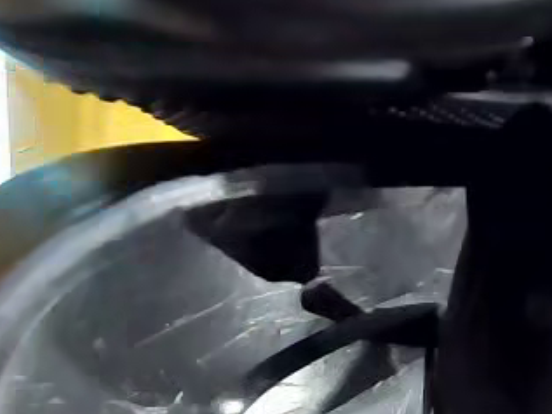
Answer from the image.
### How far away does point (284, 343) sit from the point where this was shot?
83 mm

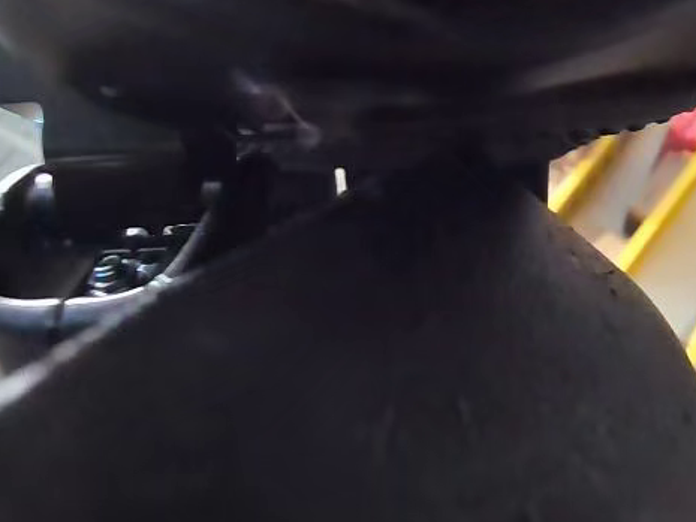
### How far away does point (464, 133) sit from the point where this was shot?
69 mm

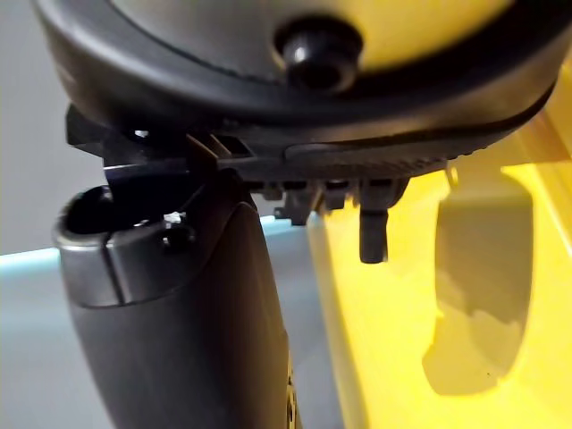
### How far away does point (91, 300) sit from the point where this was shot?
53 mm

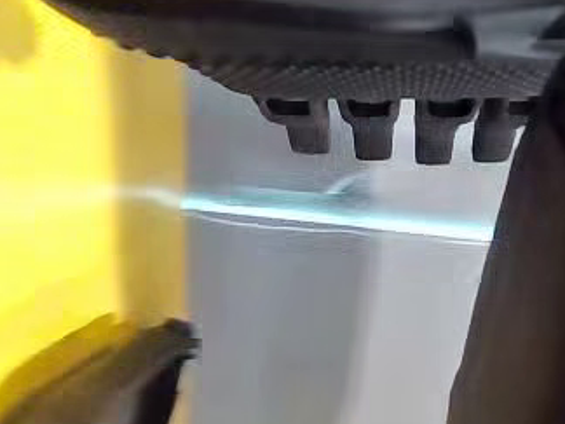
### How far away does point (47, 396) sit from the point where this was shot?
258 mm

